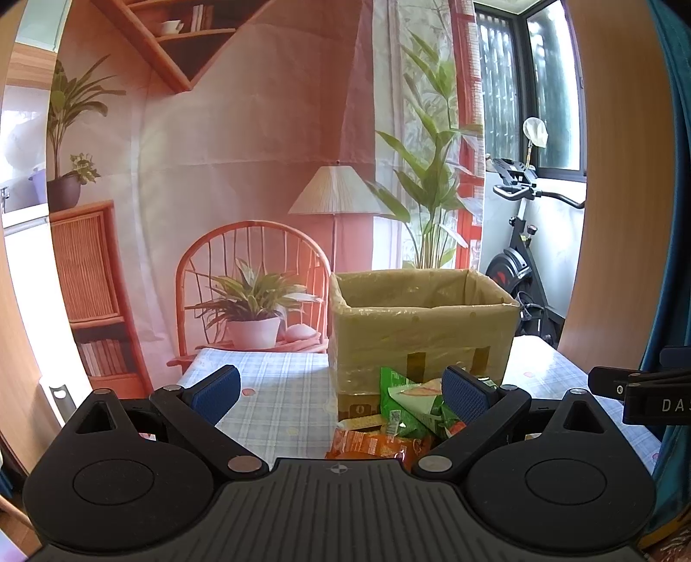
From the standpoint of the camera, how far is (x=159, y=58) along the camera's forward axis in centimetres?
50.3

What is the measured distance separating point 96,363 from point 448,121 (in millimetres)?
1201

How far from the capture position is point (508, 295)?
0.494 m

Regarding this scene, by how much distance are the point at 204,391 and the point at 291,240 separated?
0.695 m

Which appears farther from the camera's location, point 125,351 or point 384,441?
point 125,351

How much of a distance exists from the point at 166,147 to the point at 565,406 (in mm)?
781

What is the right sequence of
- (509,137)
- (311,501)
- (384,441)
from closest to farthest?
(311,501), (384,441), (509,137)

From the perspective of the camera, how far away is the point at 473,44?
2.366ft

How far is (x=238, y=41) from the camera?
21.64 inches

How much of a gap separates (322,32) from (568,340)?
1.027 metres

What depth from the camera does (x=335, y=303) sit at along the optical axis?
49.2cm

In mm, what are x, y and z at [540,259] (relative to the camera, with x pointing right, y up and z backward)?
(1171, 198, -1617)

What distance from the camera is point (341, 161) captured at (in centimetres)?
74.4

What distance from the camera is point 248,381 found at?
66.1cm

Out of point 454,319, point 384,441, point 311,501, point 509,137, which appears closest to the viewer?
point 311,501

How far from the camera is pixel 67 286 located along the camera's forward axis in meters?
0.600

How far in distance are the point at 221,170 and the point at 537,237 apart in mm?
1682

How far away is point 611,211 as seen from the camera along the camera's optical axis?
54.7 cm

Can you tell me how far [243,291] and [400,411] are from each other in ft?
1.686

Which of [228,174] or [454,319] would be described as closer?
[454,319]

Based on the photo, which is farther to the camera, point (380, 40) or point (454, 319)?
point (380, 40)

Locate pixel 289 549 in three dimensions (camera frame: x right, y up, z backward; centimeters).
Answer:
(-0.8, -4.0, -3.8)

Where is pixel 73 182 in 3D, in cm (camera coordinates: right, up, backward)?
(-62.5, 25.9, -53.0)
